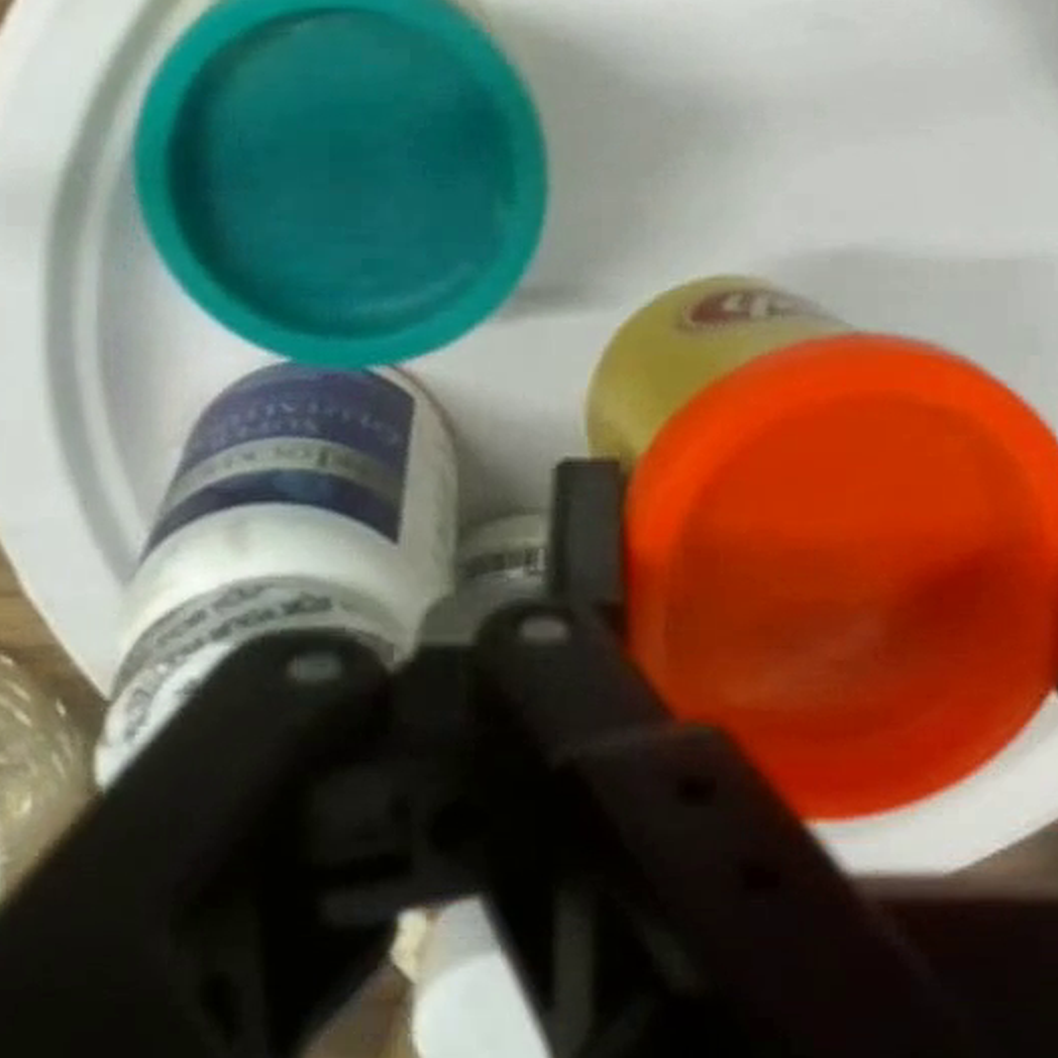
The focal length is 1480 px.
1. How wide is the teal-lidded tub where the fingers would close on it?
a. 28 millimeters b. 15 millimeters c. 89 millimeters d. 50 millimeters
d.
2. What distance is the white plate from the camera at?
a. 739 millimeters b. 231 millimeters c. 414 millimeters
b.
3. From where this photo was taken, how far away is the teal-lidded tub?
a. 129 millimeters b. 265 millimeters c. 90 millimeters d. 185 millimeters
d.
